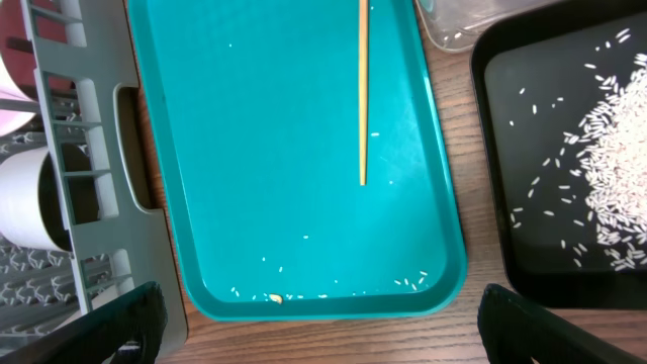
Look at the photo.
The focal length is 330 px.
Ignoring sideways offset, the black tray at (576, 24) is ahead of the fingertips along the approach axis by 16.7 cm.
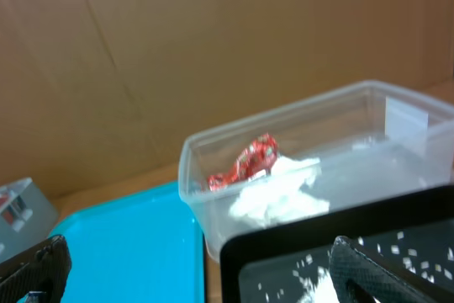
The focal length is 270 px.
Ignoring sideways offset, the black tray at (428, 214) is ahead of the fingertips along the approach axis by 16.4 cm.
